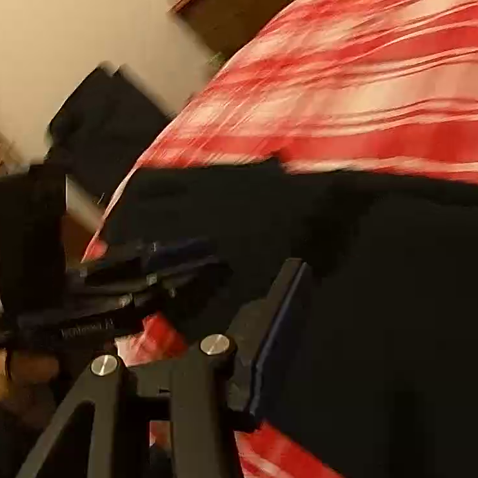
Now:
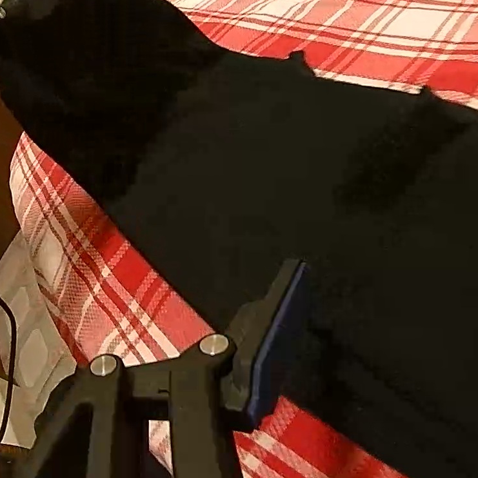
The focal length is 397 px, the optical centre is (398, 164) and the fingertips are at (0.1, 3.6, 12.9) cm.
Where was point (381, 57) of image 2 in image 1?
[347, 137]
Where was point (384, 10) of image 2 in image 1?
[353, 89]
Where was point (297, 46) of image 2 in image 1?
[280, 145]
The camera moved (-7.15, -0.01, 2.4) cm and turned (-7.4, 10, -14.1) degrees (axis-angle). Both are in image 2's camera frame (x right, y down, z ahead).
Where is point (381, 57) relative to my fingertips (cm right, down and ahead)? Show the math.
Same point in image 1: (347, 137)
Lens distortion: small
With the camera's turn undone = (347, 137) rotated by (7.4, -10, 14.1) degrees = (288, 62)
Shift in x = 288 − 381 = -93 px
Pixels from centre = 288 − 398 = -110 px
Depth = (focal length × move right − pixels from centre × move ahead) / shift = (397 × (-7.15) − (-110) × 2.4) / (-93) = (-2838.55 − (-264)) / (-93) = -2574.55 / (-93) = 27.7 cm
Right of the camera ≈ -1.2 cm
Down from the camera ≈ -7.7 cm
Offset = (right, down, depth) − fingertips = (-1.2, -7.7, 27.7) − (0.1, 3.6, 12.9) = (-1.3, -11.3, 14.8) cm
Would closing now pinch that exact spot? no
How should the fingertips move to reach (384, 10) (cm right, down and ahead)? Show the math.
Same point in image 1: (353, 89)
Lens distortion: small
With the camera's turn undone = (353, 89) rotated by (7.4, -10, 14.1) degrees = (306, 13)
Shift in x = 306 − 384 = -78 px
Pixels from centre = 306 − 398 = -92 px
Depth = (focal length × move right − pixels from centre × move ahead) / shift = (397 × (-7.15) − (-92) × 2.4) / (-78) = (-2838.55 − (-220.8)) / (-78) = -2617.75 / (-78) = 33.6 cm
Right of the camera ≈ -1.3 cm
Down from the camera ≈ -13.7 cm
Offset = (right, down, depth) − fingertips = (-1.3, -13.7, 33.6) − (0.1, 3.6, 12.9) = (-1.4, -17.3, 20.7) cm
Would closing now pinch that exact spot? no
